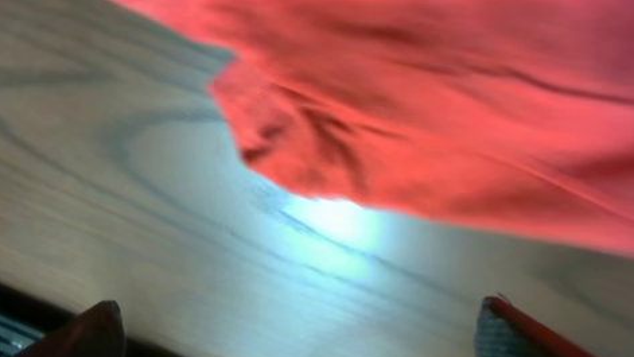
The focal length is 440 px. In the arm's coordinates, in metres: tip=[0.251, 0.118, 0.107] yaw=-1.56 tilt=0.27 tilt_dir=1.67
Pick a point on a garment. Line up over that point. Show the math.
Garment: at (475, 82)
Going straight down, the gripper lands at: (366, 143)
Error right in the image ≈ 0.041 m
Error up in the image ≈ 0.031 m
Image right, in the arm's axes = (cos(yaw), sin(yaw)) = (cos(-1.56), sin(-1.56)) = (0.011, -1.000)
Image up, in the arm's axes = (-sin(yaw), cos(yaw)) = (1.000, 0.011)
Move = error right · image right + error up · image up = 0.041 · (0.011, -1.000) + 0.031 · (1.000, 0.011) = (0.031, -0.041) m
New position = tip + move = (0.251, 0.118) + (0.031, -0.041) = (0.282, 0.077) m
Distance to move = √(0.031² + (-0.041)²) = 0.051 m
Already lined up (within 0.02 m)? 0.051 ≥ 0.02, so no
